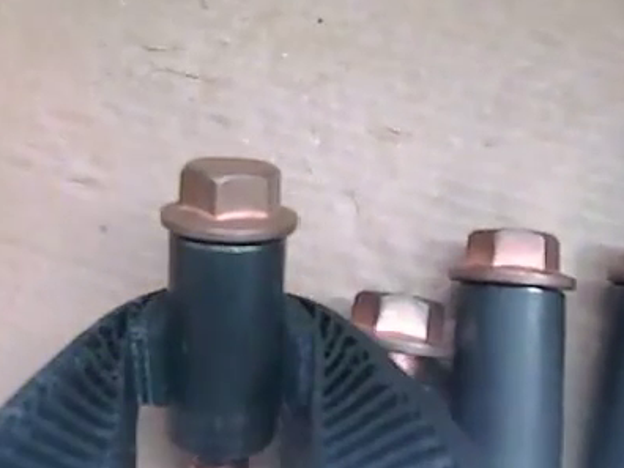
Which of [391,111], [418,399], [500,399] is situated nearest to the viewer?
[418,399]

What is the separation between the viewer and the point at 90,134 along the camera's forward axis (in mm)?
159

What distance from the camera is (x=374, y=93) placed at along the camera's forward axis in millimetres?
158

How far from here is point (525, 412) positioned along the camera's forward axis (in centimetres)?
12.8

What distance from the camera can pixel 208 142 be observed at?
15.8 cm

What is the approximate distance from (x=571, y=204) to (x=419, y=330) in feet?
0.149

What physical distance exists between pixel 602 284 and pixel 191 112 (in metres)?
0.094

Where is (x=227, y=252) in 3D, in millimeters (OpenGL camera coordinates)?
(-13, -3, -108)

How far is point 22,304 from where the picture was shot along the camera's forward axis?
155 mm

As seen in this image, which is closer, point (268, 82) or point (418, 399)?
point (418, 399)

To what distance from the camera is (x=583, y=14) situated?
0.157m

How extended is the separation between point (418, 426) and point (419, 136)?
7.7cm

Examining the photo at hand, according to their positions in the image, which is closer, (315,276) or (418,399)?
(418,399)

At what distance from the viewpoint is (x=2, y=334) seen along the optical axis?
6.07 inches

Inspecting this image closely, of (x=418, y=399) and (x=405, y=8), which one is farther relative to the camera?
(x=405, y=8)

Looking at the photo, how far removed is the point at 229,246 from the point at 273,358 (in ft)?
0.067

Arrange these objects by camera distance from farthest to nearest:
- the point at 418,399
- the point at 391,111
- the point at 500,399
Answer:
the point at 391,111
the point at 500,399
the point at 418,399

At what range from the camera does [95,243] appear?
0.156 metres

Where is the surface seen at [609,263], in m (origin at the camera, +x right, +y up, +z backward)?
(0.061, -0.006, -0.151)

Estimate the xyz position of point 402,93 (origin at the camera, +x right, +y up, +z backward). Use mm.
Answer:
(20, 31, -157)

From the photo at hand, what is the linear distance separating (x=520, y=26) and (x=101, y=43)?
95 millimetres

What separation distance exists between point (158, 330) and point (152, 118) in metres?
0.062

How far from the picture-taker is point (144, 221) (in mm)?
156
